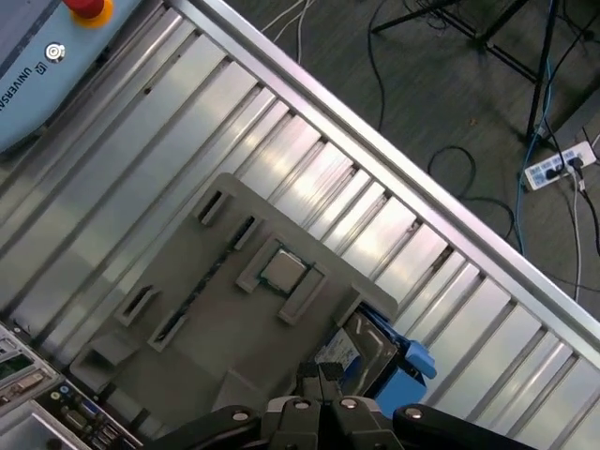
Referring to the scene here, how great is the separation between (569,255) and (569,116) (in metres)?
0.447

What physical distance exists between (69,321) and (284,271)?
0.207 m

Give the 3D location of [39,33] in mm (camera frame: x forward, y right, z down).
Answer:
(312, -219, -166)

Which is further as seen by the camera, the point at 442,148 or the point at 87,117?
the point at 442,148

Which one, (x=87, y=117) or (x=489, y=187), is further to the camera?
(x=489, y=187)

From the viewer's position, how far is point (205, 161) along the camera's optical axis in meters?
0.352

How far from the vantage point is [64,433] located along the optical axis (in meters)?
0.282

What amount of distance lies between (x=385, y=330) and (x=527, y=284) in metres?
0.209

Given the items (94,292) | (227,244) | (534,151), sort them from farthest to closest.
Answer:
1. (534,151)
2. (94,292)
3. (227,244)

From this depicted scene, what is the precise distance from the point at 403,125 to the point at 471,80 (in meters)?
0.271

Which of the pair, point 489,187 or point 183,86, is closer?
point 183,86

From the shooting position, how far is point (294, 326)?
339mm

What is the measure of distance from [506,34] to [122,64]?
1.308 m

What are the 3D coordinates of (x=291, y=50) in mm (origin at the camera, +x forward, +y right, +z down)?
(1203, -21, -581)

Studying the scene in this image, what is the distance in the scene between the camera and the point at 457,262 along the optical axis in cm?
35.5

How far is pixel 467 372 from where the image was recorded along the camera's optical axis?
35.3cm

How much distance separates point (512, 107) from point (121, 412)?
4.428ft

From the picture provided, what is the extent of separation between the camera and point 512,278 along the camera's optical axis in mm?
355

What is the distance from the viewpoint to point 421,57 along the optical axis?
3.957 ft

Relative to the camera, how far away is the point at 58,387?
1.032ft

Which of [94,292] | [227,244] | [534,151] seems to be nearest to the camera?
[227,244]

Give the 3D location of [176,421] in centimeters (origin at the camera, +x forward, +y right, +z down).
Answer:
(33.7, -11.0, 17.6)

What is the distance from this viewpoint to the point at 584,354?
35.3 cm
